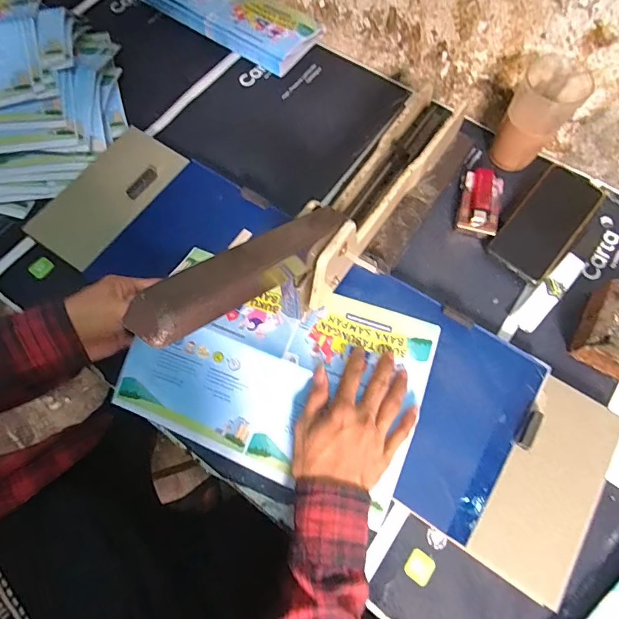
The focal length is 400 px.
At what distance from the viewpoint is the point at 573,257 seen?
1.683 feet

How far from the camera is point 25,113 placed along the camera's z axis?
532 millimetres

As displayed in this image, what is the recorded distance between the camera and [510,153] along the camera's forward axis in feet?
1.765

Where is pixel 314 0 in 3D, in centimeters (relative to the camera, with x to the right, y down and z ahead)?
(0.7, -48.8, 63.6)

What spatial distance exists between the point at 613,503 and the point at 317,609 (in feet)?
1.102

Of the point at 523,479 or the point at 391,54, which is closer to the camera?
the point at 523,479

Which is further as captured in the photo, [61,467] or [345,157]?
[345,157]

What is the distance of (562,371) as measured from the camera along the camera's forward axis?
1.524ft

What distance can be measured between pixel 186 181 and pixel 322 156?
20.6 cm

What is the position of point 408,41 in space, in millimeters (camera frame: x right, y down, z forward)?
(145, -395, 593)

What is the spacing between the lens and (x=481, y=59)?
54.9cm

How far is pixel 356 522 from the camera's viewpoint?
0.343 m

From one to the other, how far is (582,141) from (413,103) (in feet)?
0.832

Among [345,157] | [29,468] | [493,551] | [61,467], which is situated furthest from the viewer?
[345,157]

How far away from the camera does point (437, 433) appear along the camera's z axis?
1.403 feet

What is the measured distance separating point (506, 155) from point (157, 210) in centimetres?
47.2

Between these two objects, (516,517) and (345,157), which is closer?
(516,517)

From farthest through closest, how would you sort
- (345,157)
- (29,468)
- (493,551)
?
1. (345,157)
2. (29,468)
3. (493,551)

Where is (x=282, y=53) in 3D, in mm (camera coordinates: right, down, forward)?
(-41, -387, 611)

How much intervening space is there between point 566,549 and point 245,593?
330mm

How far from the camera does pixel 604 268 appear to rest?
51.7 cm

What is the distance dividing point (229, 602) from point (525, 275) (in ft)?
1.682

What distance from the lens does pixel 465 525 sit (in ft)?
1.265
